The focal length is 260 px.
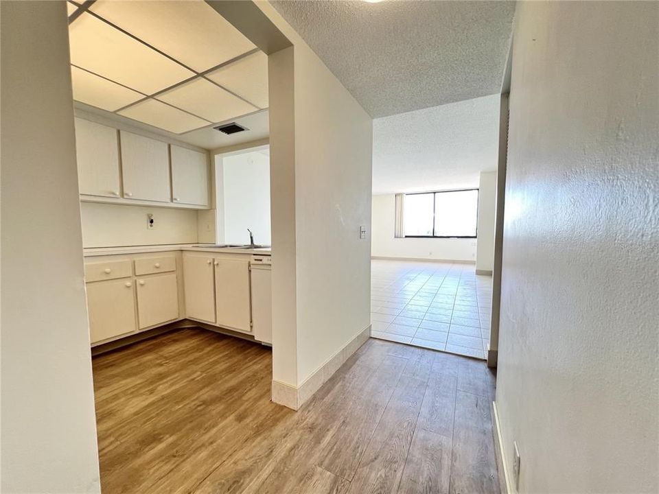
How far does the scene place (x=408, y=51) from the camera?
1.57 metres

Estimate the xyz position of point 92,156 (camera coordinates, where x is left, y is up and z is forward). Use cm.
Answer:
(216, 83, 235)

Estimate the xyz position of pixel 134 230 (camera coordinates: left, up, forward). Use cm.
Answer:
(219, 18, 291)

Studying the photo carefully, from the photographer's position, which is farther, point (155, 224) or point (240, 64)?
point (155, 224)

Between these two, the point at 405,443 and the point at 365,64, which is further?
the point at 365,64

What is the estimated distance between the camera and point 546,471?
0.61 metres

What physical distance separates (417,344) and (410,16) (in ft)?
8.02

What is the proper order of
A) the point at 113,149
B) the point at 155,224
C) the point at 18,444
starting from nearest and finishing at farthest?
1. the point at 18,444
2. the point at 113,149
3. the point at 155,224

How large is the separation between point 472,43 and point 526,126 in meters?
0.96

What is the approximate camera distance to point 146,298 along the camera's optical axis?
2.53 m

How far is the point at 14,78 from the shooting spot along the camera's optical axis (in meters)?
0.40

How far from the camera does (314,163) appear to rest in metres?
1.65

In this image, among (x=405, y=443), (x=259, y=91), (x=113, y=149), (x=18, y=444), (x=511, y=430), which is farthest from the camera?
(x=113, y=149)

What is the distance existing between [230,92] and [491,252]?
615cm

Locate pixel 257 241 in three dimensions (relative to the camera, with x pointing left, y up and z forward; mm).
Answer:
(1208, 98, 4348)

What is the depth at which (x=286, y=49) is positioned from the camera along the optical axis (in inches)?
56.9

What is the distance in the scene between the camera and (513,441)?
96cm

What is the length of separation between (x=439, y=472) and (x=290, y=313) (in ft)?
3.40

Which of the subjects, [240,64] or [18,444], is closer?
[18,444]

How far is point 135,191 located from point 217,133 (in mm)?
1028

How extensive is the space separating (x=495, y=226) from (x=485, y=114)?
145 centimetres

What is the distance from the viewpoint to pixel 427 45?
1.53 m

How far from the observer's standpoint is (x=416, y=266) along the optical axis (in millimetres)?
7465
